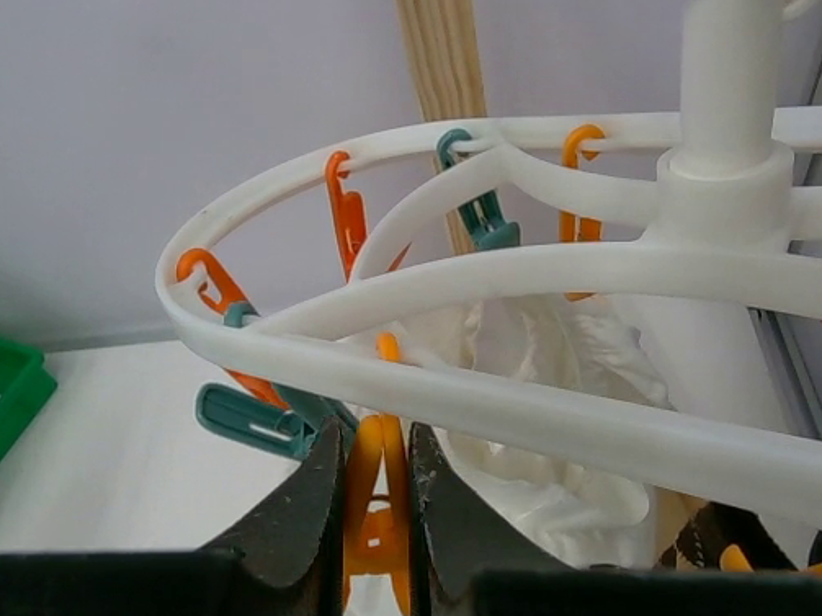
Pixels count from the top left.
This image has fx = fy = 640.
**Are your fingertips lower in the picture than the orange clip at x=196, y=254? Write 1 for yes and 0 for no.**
1

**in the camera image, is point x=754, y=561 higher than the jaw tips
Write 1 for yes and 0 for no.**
0

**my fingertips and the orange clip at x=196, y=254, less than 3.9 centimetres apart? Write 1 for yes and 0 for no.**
0

